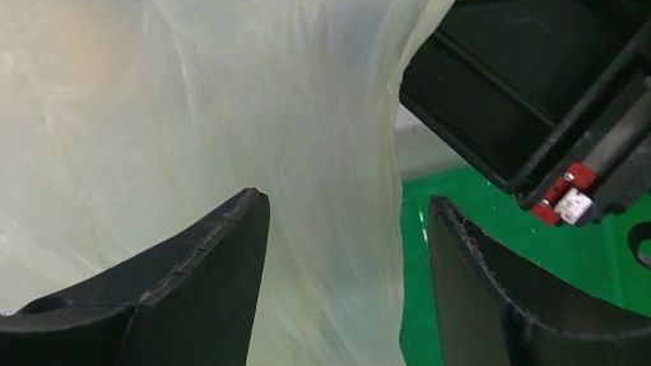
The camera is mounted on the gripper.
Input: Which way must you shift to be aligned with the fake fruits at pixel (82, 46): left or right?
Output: left
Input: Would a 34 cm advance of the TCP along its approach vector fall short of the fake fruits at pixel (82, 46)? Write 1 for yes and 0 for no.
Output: 0
